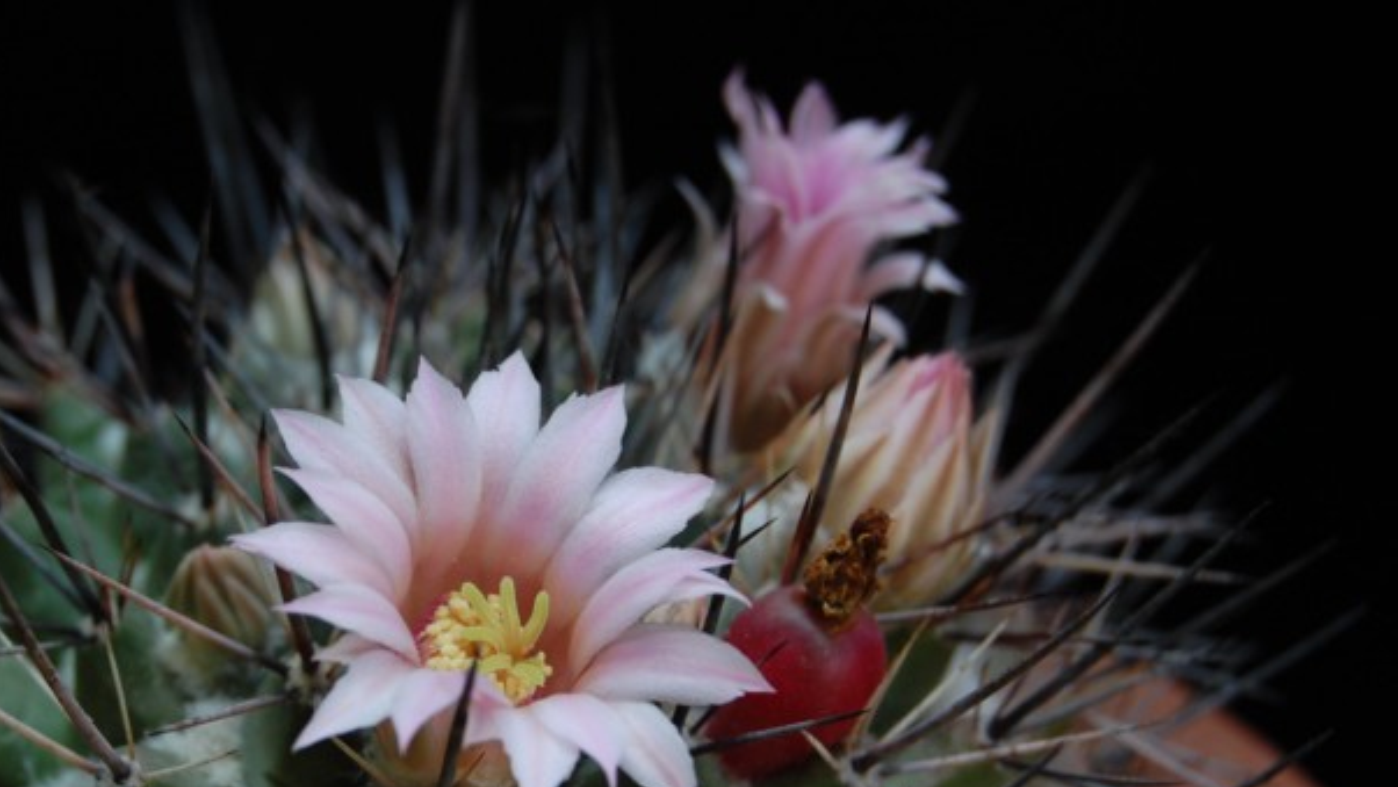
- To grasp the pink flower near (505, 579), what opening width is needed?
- 27 millimetres
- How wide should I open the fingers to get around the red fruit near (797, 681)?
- 8 millimetres
